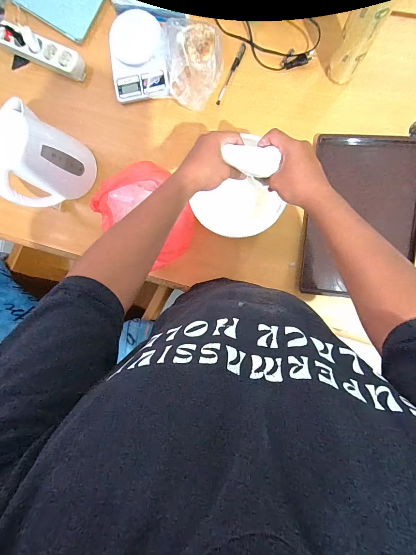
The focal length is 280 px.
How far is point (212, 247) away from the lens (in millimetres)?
726

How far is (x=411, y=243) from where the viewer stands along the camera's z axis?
64.1cm

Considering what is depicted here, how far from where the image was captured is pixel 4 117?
1.774 ft

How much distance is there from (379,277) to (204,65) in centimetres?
64.0

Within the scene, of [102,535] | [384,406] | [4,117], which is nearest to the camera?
[102,535]

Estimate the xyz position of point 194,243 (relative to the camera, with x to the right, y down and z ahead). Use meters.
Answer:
(-0.036, -0.087, 0.723)

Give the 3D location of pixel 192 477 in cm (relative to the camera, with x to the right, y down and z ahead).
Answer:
(-0.8, 11.1, 15.4)

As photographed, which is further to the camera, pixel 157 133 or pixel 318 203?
pixel 157 133

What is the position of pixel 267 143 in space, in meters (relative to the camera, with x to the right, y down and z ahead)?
(0.093, -0.209, 0.435)

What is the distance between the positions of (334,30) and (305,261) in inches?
21.51

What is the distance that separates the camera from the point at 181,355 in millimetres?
244

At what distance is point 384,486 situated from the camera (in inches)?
6.21

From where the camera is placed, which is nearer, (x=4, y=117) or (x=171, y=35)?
(x=4, y=117)

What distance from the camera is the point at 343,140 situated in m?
0.666

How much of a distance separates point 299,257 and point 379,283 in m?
0.344

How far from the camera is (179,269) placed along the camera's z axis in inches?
28.51

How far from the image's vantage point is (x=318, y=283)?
66.0cm

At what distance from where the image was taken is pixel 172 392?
0.668ft

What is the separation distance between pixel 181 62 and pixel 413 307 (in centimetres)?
67.5

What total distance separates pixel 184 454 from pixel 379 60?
859mm

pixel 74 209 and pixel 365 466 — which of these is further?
pixel 74 209

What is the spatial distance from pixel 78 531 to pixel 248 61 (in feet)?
2.821

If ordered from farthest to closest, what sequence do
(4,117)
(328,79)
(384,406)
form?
(328,79) → (4,117) → (384,406)
